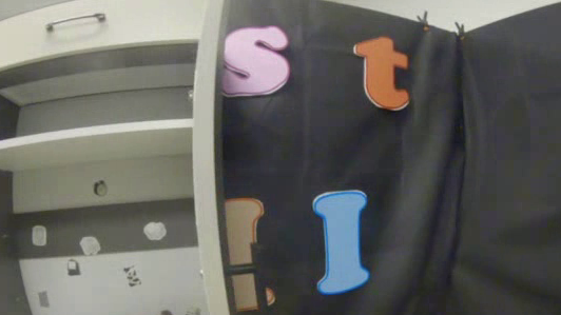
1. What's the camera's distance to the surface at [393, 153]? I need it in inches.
Approximately 37.7 in.
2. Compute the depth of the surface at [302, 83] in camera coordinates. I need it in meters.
Around 0.917 m.
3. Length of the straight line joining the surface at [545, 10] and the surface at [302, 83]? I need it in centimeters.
It's about 84.7 cm.
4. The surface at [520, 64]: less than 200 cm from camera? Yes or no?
yes
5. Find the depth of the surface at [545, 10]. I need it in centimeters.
The camera is 76.3 cm from the surface at [545, 10].
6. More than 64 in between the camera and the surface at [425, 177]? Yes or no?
no
